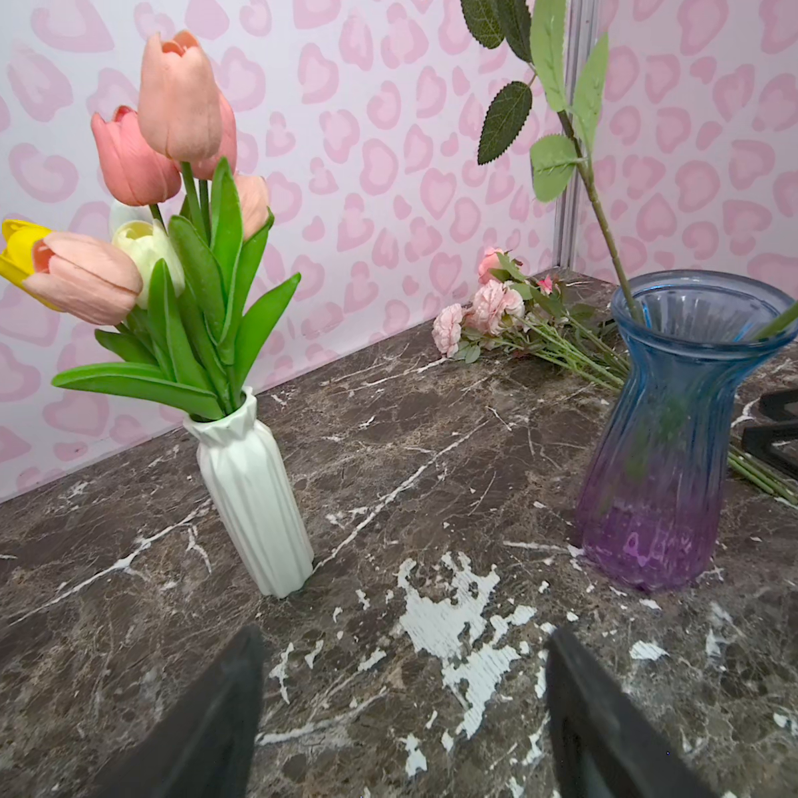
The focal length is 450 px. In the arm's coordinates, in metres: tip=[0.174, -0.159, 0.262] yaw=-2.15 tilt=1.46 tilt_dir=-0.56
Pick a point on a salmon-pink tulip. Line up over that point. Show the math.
Salmon-pink tulip: at (179, 109)
Going straight down, the gripper lands: below the image
Gap right in the image ≈ -0.083 m
Gap up in the image ≈ 0.163 m
Image right, in the arm's axes = (cos(yaw), sin(yaw)) = (cos(-2.15), sin(-2.15)) = (-0.547, -0.837)
Image up, in the arm's axes = (-sin(yaw), cos(yaw)) = (0.837, -0.547)
Move = gap right · image right + gap up · image up = -0.083 · (-0.547, -0.837) + 0.163 · (0.837, -0.547) = (0.182, -0.020) m
New position = tip + move = (0.174, -0.159) + (0.182, -0.020) = (0.356, -0.179) m
Length of the move = √(0.182² + (-0.020)²) = 0.183 m
Lined up already (within 0.02 m)? 0.183 ≥ 0.02, so no
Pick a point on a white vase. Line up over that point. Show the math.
White vase: at (241, 463)
Going straight down, the gripper lands: below the image
Gap right in the image ≈ -0.128 m
Gap up in the image ≈ 0.190 m
Image right, in the arm's axes = (cos(yaw), sin(yaw)) = (cos(-2.15), sin(-2.15)) = (-0.547, -0.837)
Image up, in the arm's axes = (-sin(yaw), cos(yaw)) = (0.837, -0.547)
Move = gap right · image right + gap up · image up = -0.128 · (-0.547, -0.837) + 0.190 · (0.837, -0.547) = (0.229, 0.003) m
New position = tip + move = (0.174, -0.159) + (0.229, 0.003) = (0.403, -0.156) m
Length of the move = √(0.229² + 0.003²) = 0.229 m
Lined up already (within 0.02 m)? 0.229 ≥ 0.02, so no
